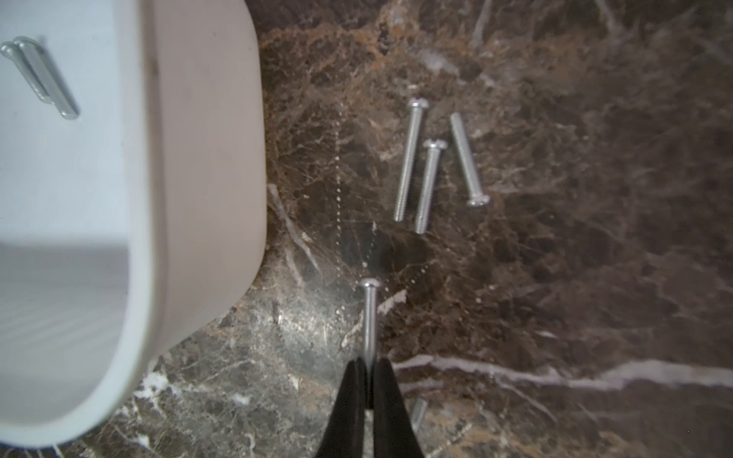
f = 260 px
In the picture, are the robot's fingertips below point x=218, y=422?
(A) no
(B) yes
(A)

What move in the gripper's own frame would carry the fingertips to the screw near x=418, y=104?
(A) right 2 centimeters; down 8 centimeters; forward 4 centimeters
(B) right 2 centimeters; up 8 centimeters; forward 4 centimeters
(B)

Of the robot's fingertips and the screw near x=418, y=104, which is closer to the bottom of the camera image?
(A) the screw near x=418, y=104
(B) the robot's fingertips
(B)

